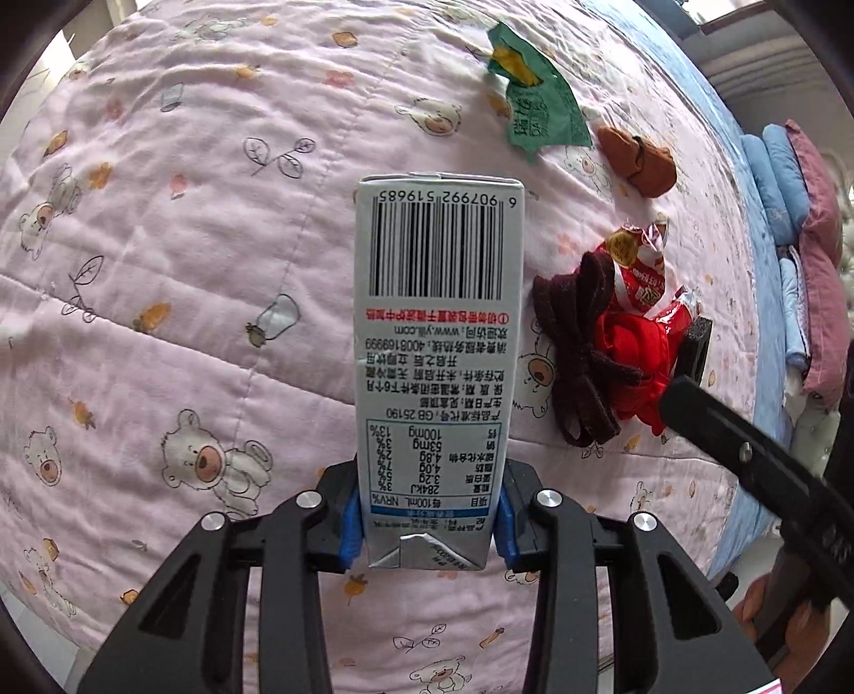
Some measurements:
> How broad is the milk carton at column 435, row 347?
3.6 centimetres.
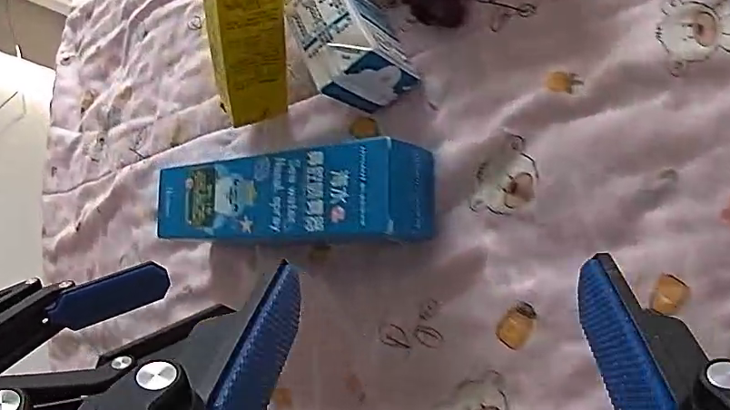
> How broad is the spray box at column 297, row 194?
4.7 centimetres.
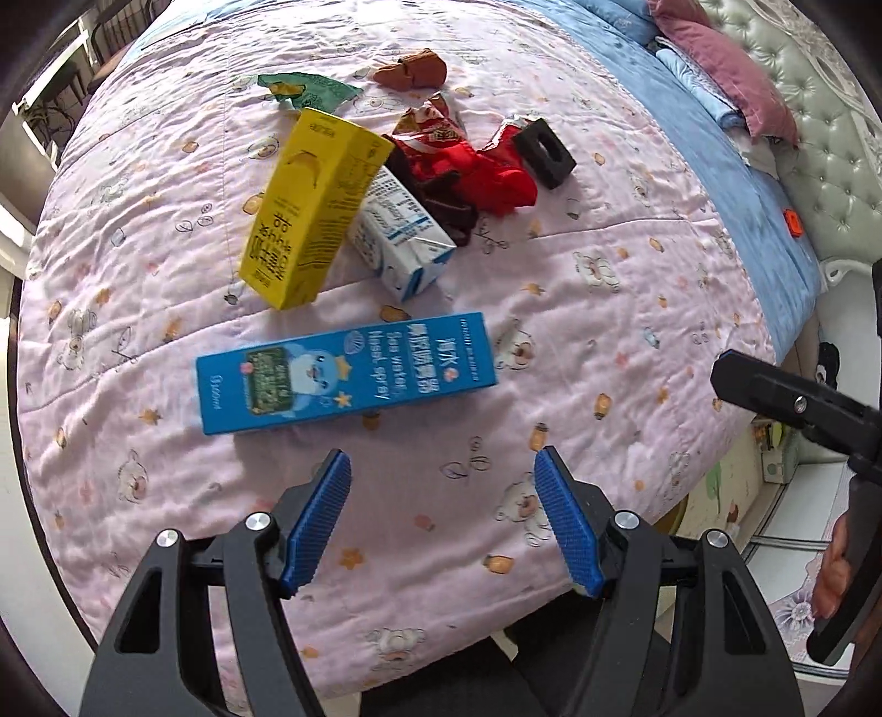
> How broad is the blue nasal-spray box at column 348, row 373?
4.5 centimetres.
